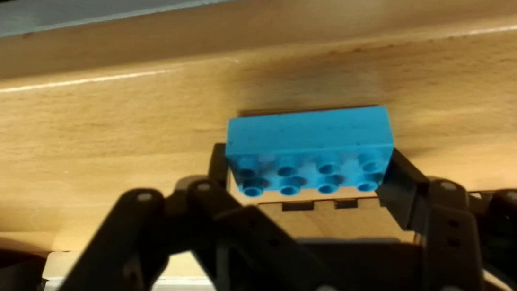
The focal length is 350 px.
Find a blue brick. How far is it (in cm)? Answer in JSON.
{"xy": [321, 151], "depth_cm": 13.9}
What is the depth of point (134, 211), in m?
0.103
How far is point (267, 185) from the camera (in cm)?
15.6
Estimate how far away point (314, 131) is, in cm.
14.4
